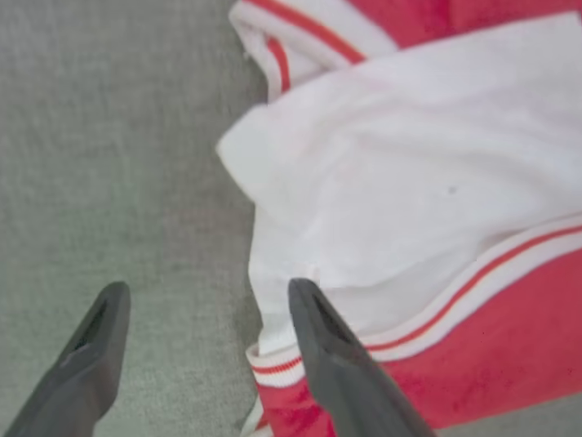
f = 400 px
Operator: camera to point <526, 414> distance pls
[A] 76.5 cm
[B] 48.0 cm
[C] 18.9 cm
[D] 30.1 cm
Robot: C
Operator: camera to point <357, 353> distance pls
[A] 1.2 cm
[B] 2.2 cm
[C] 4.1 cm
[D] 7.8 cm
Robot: D
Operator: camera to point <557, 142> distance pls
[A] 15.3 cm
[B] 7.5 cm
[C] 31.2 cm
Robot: A
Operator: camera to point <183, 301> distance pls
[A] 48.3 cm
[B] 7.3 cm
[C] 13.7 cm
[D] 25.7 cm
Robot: C
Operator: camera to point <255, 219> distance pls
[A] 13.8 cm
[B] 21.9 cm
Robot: A
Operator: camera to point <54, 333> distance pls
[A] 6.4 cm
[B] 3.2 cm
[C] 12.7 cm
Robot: C
